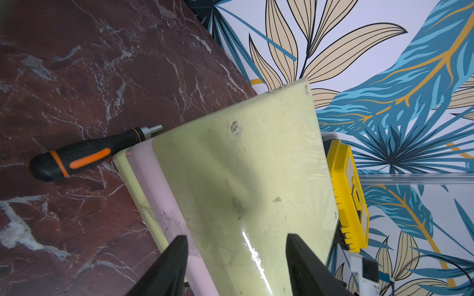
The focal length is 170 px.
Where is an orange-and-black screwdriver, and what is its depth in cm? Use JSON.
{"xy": [61, 162], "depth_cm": 18.6}
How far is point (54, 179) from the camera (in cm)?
18.6
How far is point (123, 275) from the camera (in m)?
0.241
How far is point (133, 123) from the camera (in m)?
0.273
